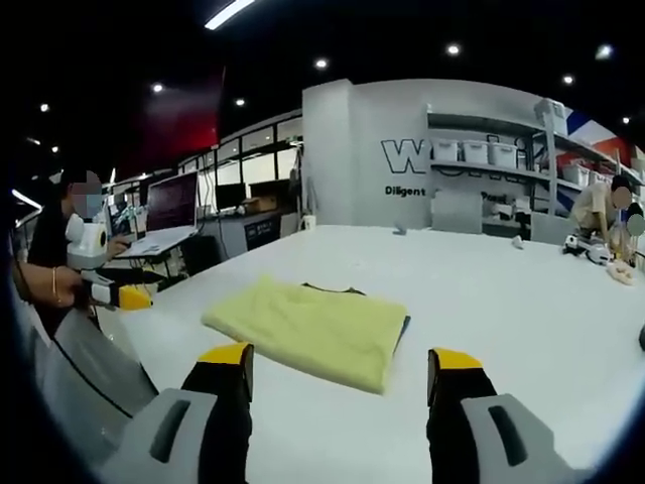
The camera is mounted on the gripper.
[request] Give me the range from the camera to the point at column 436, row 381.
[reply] 6.8 cm
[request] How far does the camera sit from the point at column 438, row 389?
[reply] 6.3 cm
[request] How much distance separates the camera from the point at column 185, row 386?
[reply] 5.5 cm
